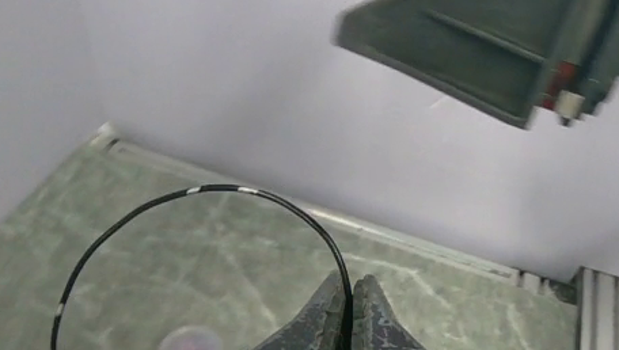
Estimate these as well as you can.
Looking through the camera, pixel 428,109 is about 68.7 cm away.
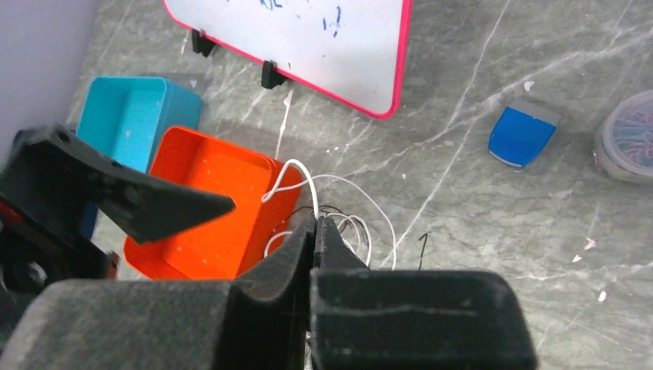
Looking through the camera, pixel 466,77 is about 33.2 cm away.
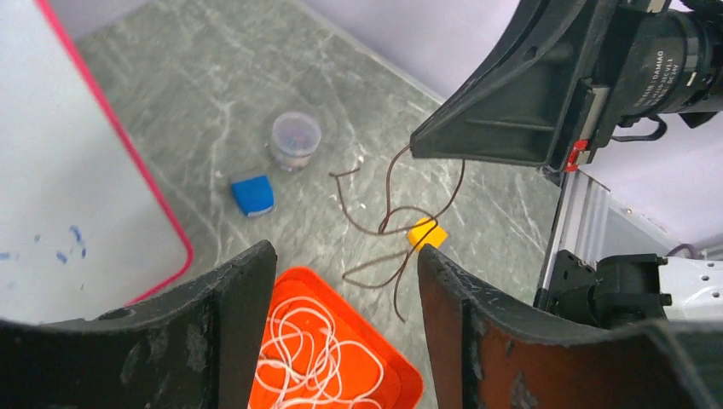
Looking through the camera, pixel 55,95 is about 24.7 cm away.
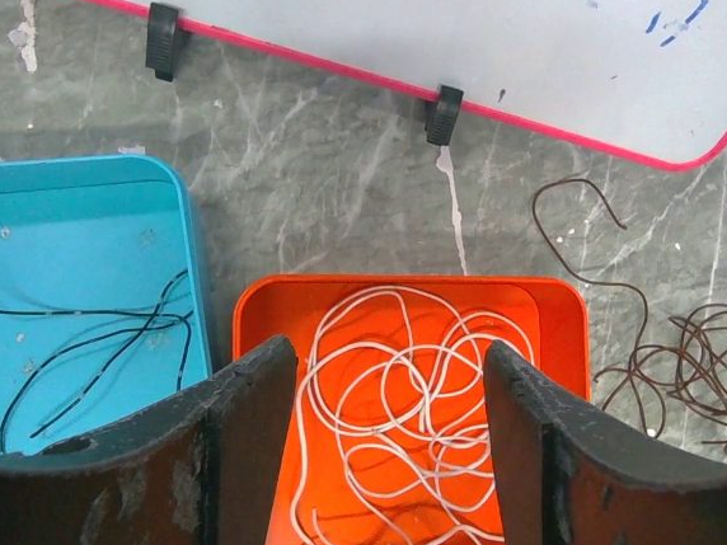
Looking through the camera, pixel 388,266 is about 33.0 cm away.
